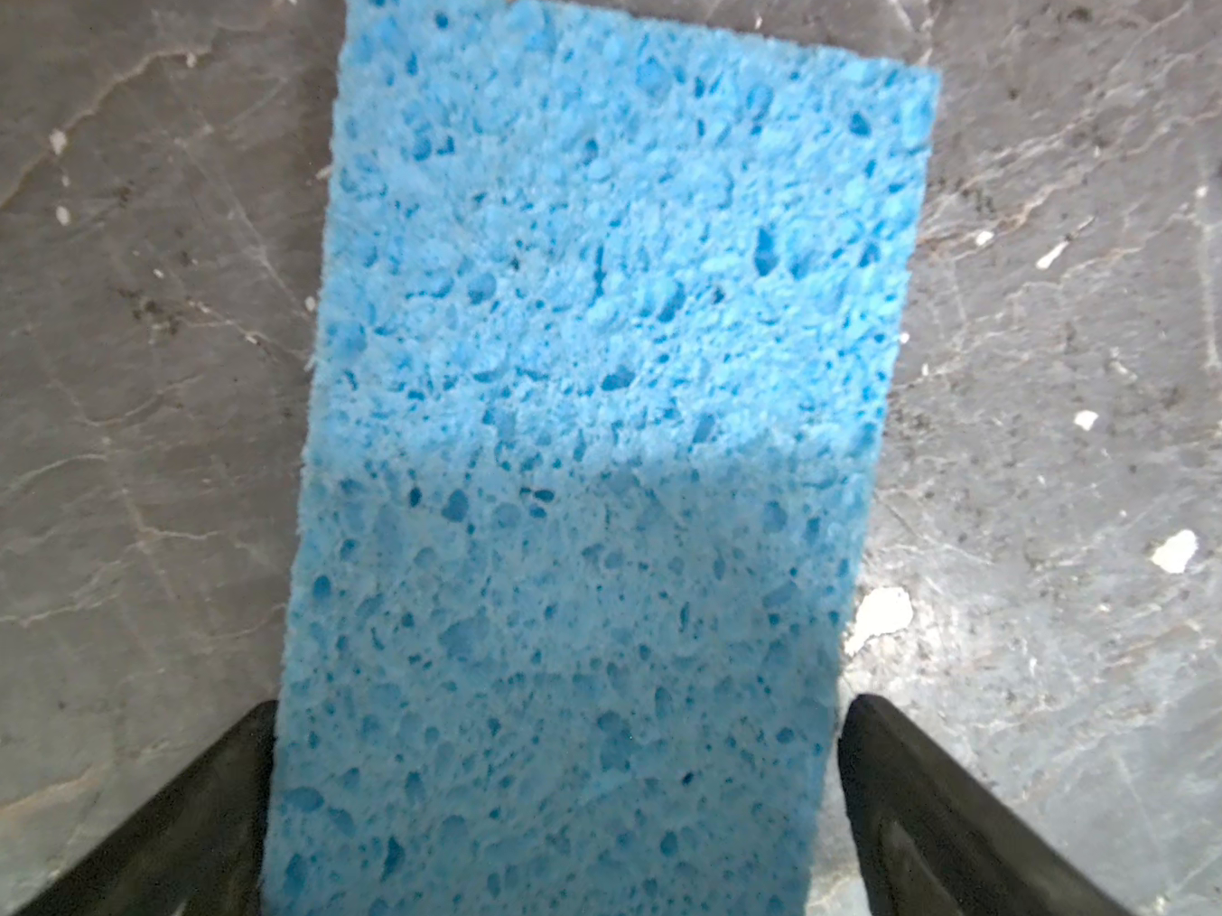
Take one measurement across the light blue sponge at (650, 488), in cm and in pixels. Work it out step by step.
Actual size: about 7.2 cm
Opposite edges: (304, 455), (866, 510)
Size in the image = sqrt((866 - 304)^2 + (510 - 455)^2) = 565 px
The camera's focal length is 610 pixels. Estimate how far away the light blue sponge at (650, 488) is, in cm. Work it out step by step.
Depth = focal length * actual size / size in the image = 610 * 7.2 / 565 = 7.8 cm
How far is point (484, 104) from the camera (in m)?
0.073
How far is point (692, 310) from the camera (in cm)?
7.6
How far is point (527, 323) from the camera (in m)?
0.075
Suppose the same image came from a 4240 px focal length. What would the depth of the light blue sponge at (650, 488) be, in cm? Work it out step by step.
Depth = focal length * actual size / size in the image = 4240 * 7.2 / 565 = 54.0 cm
